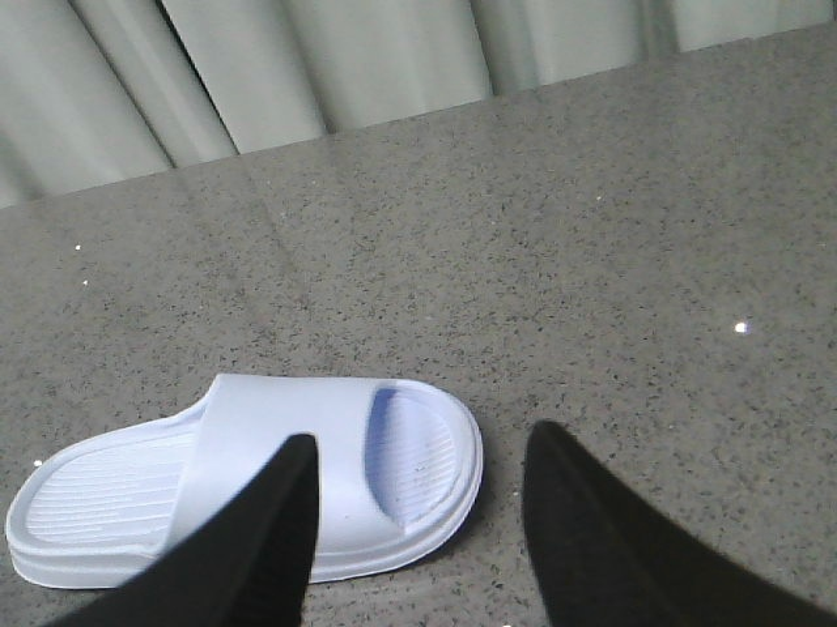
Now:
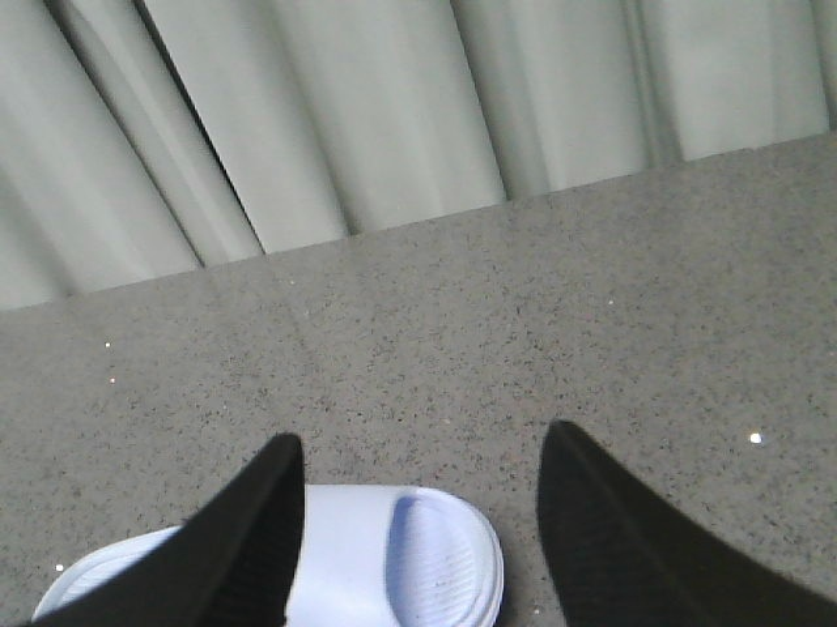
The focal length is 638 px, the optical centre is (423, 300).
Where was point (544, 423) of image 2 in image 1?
[527, 318]
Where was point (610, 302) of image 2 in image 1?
[597, 197]
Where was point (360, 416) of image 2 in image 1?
[340, 314]
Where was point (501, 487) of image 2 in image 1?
[482, 380]
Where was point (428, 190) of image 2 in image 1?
[410, 84]
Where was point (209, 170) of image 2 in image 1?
[176, 61]
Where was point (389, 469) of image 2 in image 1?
[369, 364]
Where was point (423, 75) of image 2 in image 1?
out of view
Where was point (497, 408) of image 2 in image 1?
[479, 304]
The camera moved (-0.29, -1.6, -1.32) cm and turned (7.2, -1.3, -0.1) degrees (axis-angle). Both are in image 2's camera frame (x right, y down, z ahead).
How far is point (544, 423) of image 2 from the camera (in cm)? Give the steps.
In image 1: (527, 318)
Lens distortion: small
With the camera's turn undone = (527, 318) rotated by (-7.2, 1.3, 0.1) degrees = (543, 399)
Disparity in y = 399 - 423 = -24 px
Pixels from centre = 399 - 300 = 99 px
Depth = (focal length * move down - pixels from centre * move ahead) / disparity = (638 * (-1.6) - 99 * (-1.32)) / (-24) = (-1020.8 - (-130.68)) / (-24) = -890.12 / (-24) = 37.1 cm
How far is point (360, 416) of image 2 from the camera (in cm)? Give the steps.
In image 1: (340, 314)
Lens distortion: small
With the camera's turn undone = (340, 314) rotated by (-7.2, 1.3, 0.1) degrees = (354, 395)
Disparity in y = 395 - 416 = -21 px
Pixels from centre = 395 - 300 = 95 px
Depth = (focal length * move down - pixels from centre * move ahead) / disparity = (638 * (-1.6) - 95 * (-1.32)) / (-21) = (-1020.8 - (-125.4)) / (-21) = -895.4 / (-21) = 42.6 cm
